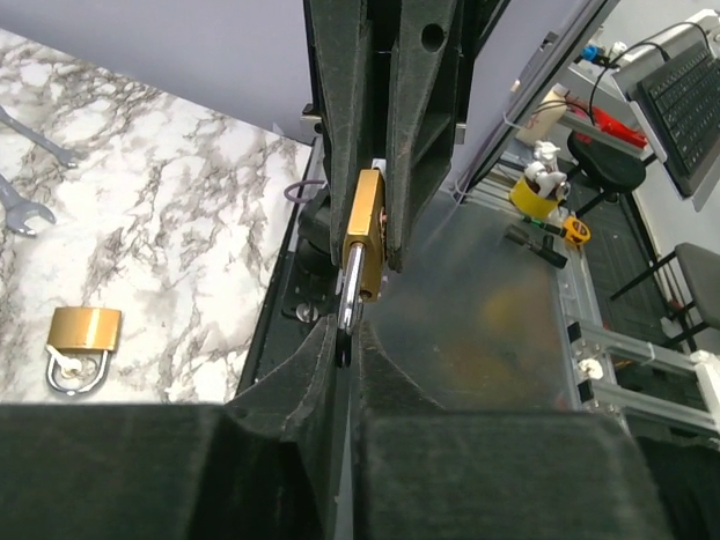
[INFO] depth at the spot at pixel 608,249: 2438 mm
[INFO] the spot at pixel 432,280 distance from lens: 747 mm
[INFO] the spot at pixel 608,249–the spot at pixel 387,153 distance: 2648 mm
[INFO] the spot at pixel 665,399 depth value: 783 mm
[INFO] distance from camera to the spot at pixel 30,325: 498 mm
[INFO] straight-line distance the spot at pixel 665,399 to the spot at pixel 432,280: 471 mm
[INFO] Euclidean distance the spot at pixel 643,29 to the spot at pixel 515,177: 2893 mm
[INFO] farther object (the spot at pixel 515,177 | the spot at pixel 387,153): the spot at pixel 515,177
